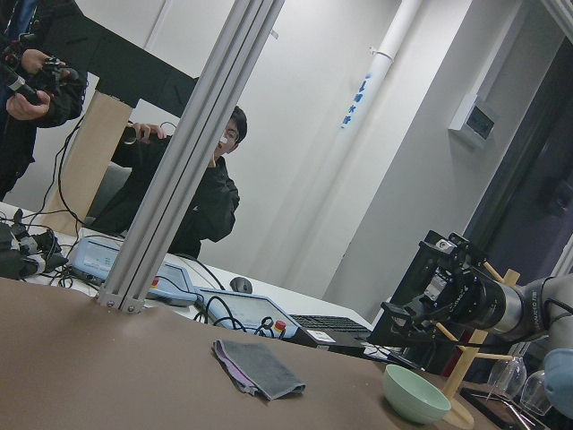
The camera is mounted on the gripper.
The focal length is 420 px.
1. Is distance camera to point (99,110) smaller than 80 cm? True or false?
false
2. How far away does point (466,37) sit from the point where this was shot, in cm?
253.7
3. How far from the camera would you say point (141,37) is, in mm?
2335
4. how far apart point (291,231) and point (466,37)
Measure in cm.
163.6
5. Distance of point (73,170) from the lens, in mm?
1112
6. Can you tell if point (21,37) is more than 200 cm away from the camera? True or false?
false
